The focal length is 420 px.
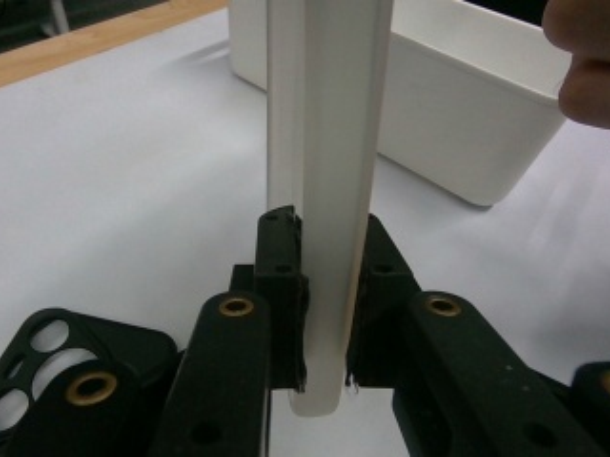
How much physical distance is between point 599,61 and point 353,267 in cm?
12.2

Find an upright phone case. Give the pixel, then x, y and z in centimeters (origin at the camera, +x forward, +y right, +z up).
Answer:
[330, 172], at (6.8, 0.4, 0.9)

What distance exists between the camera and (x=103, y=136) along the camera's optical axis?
0.306 meters

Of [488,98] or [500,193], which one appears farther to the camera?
[500,193]

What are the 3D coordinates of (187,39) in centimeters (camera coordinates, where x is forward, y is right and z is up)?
(42.8, -12.4, 20.0)

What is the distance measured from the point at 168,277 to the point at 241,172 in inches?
4.05

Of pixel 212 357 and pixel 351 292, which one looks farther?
pixel 351 292

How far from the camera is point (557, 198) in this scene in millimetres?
338

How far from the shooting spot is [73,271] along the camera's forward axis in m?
0.225

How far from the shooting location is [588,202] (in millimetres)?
340

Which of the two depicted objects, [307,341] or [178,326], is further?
[178,326]

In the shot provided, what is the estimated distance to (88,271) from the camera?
22.6 cm

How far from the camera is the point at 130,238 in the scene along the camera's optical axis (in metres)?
0.246

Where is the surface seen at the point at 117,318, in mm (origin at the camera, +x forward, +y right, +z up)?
(210, -99, -48)

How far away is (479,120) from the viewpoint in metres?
0.266

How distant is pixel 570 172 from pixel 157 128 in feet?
1.135

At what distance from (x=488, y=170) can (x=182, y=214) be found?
20.6 cm

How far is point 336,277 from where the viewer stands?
78 millimetres
